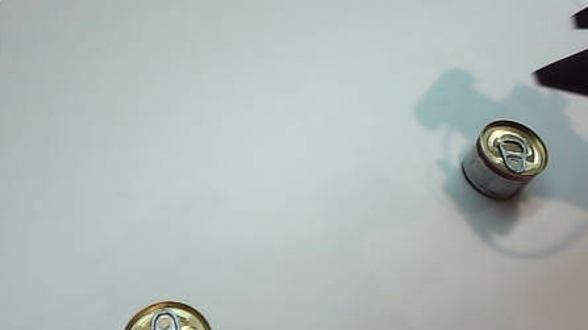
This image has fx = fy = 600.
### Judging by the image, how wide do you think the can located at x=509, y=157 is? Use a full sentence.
Width-wise, the can located at x=509, y=157 comes in at 64 millimetres.

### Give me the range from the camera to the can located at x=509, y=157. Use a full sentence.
The can located at x=509, y=157 lies at roughly 468 millimetres from the camera.

